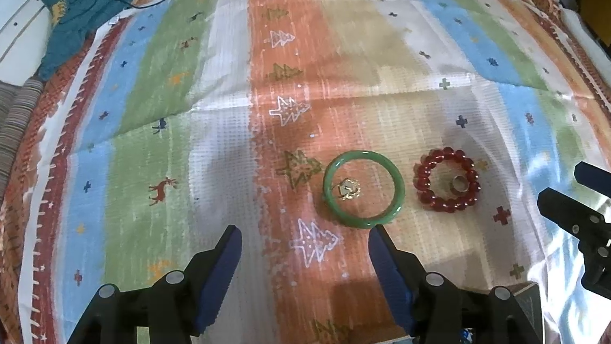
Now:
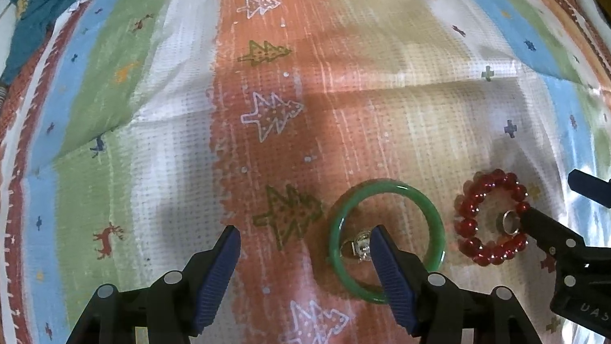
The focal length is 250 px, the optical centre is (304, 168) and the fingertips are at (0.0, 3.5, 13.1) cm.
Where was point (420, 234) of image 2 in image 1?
[387, 186]
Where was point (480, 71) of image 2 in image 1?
[438, 82]
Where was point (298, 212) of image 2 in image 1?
[305, 168]
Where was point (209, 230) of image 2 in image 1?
[246, 175]
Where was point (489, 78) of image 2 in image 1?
[446, 87]
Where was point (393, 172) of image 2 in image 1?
[368, 147]
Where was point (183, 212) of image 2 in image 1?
[228, 166]
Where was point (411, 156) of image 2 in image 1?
[380, 137]
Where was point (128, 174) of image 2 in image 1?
[187, 143]
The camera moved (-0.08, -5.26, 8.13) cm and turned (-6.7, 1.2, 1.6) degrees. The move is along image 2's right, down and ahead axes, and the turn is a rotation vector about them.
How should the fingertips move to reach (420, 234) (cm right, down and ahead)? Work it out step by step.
Match in image 1: (387, 186)
Lens distortion: too large to triangulate
Depth by eye ≈ 13.8 cm
Right of the camera ≈ 7.1 cm
Down from the camera ≈ 4.0 cm
Offset = (right, down, depth) - fingertips = (7.1, 4.0, 13.8) - (0.0, 3.5, 13.1) = (7.1, 0.5, 0.7) cm
If I closed now, would that point be between the fingertips? no
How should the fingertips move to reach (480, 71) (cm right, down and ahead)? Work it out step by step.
Match in image 1: (438, 82)
Lens distortion: too large to triangulate
Depth by eye ≈ 16.9 cm
Right of the camera ≈ 15.7 cm
Down from the camera ≈ -8.7 cm
Offset = (right, down, depth) - fingertips = (15.7, -8.7, 16.9) - (0.0, 3.5, 13.1) = (15.7, -12.2, 3.8) cm
If I closed now, would that point be between the fingertips? no
